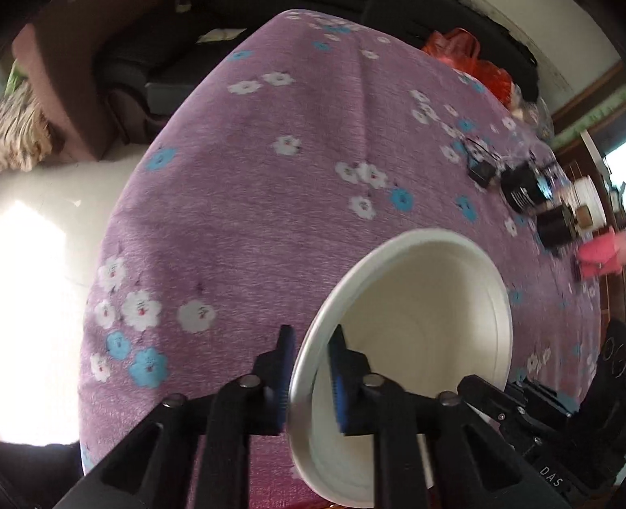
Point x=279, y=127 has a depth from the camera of seventeen centimetres.
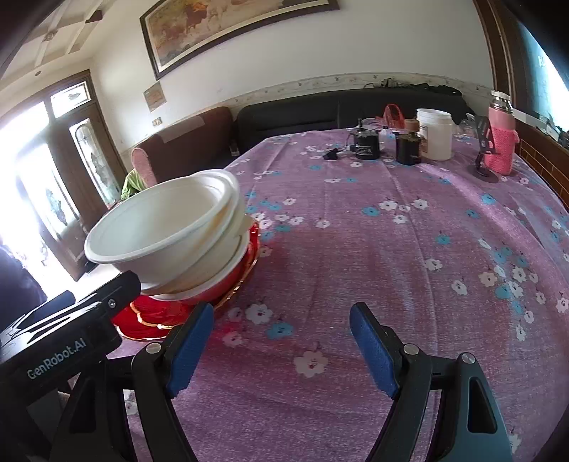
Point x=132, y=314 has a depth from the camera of nineteen centimetres.
